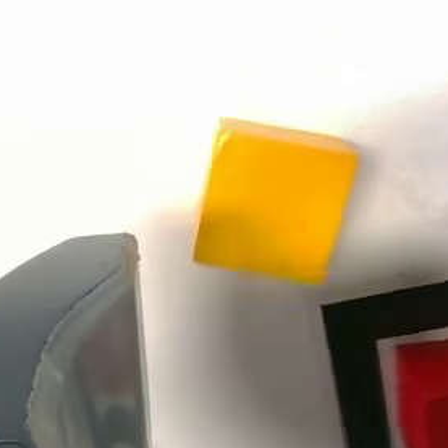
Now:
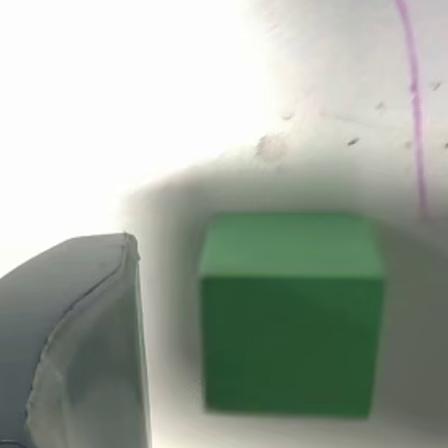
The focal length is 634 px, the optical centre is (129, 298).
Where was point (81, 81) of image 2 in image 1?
out of view
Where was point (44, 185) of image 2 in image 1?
out of view
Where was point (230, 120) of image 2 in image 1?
out of view
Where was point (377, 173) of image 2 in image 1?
out of view
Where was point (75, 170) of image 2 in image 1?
out of view
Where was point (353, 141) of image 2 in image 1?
out of view
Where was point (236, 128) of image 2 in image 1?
out of view
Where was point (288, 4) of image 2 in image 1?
out of view
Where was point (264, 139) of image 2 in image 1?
out of view
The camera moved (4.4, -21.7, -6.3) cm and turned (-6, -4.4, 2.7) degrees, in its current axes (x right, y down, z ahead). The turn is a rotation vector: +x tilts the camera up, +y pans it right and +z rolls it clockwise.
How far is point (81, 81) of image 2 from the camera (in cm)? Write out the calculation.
Match in image 1: out of view, so can't triangulate
Estimated depth ~ 16.5 cm
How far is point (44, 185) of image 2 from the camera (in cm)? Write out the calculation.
Match in image 1: out of view, so can't triangulate
Estimated depth ~ 18.1 cm
